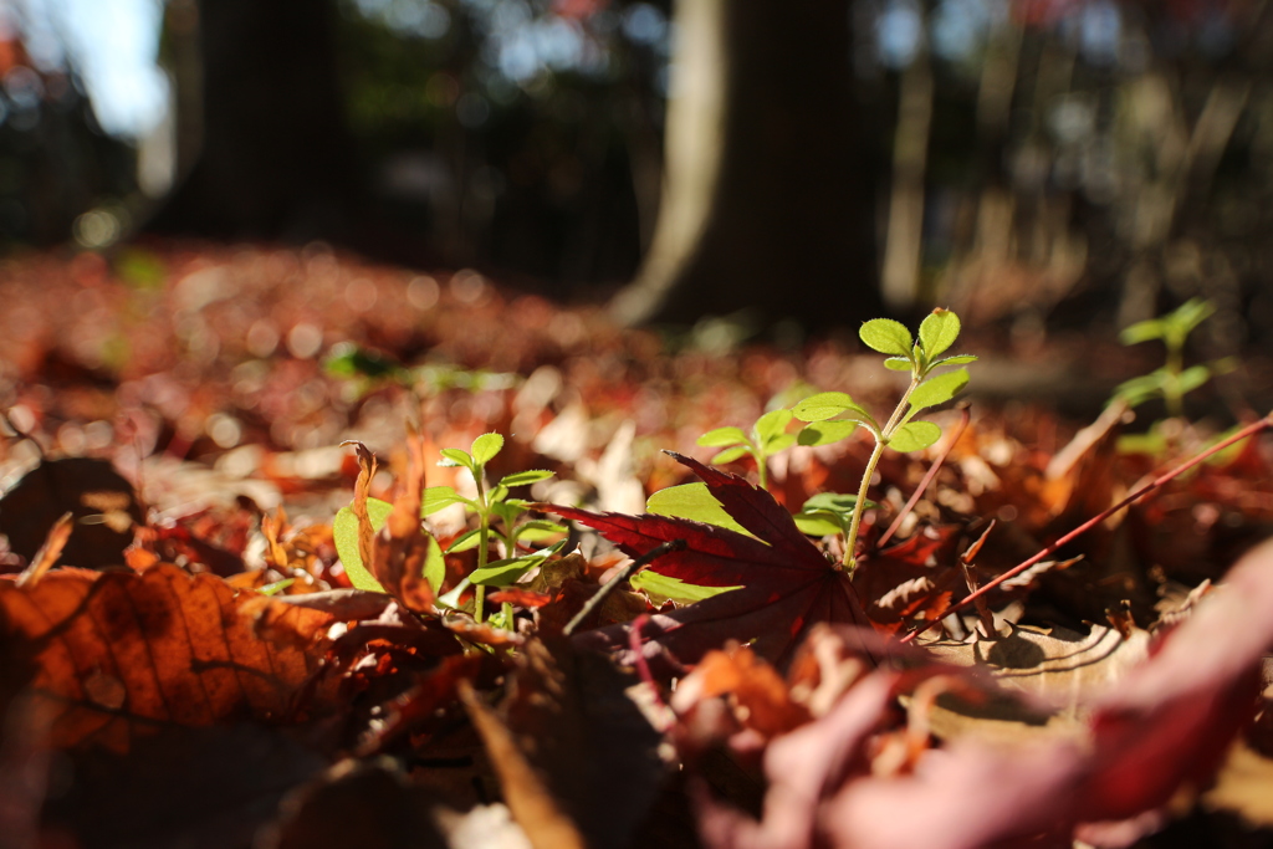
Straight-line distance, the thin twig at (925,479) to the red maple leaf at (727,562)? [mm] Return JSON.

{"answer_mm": 53}

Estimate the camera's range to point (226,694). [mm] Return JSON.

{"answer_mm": 179}

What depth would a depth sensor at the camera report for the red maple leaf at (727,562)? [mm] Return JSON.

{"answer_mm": 192}

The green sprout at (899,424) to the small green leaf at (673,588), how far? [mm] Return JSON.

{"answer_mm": 54}

